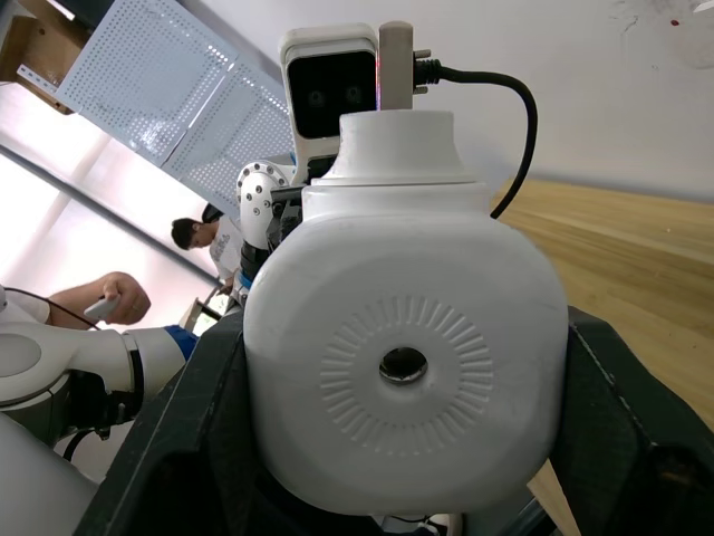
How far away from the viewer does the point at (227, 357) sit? 7.4cm.
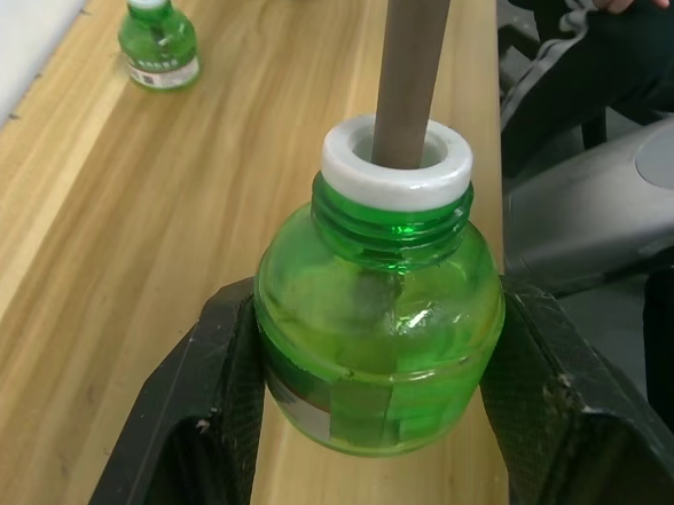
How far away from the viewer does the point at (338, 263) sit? 6.9cm.
